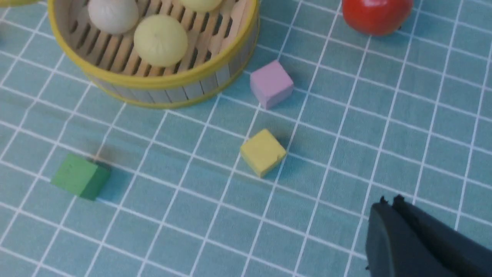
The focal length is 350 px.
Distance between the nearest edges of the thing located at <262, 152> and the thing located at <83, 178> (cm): 14.2 cm
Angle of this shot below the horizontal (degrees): 71 deg
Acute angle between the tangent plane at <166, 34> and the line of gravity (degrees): 69 deg
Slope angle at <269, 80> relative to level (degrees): 0 deg
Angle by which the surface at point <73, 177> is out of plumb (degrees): 88 deg
